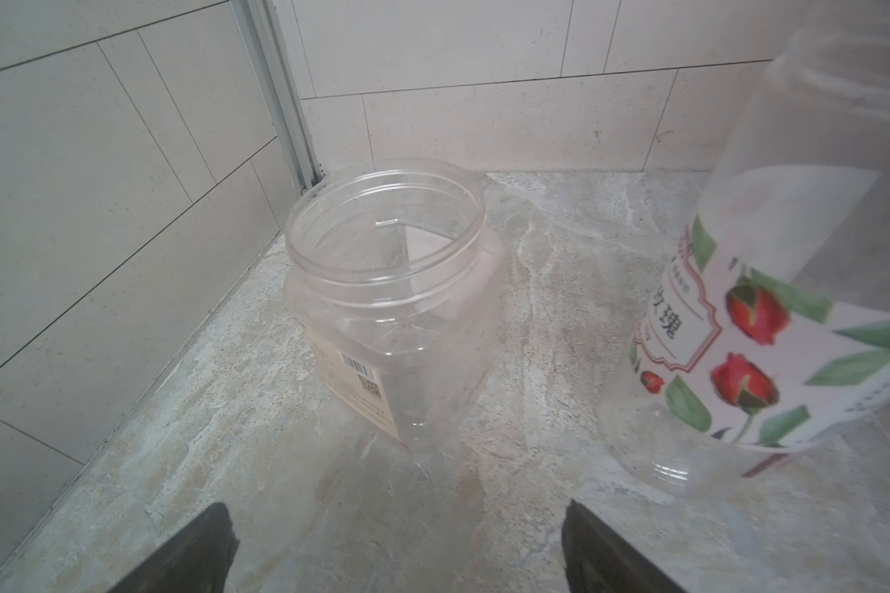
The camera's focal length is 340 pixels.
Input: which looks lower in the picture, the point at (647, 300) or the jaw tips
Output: the jaw tips
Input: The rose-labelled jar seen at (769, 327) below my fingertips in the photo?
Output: no
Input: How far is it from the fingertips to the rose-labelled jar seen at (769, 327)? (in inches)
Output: 4.3 inches
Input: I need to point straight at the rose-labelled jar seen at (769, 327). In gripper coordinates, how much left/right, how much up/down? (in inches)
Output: 3.8 inches right and 1.8 inches up
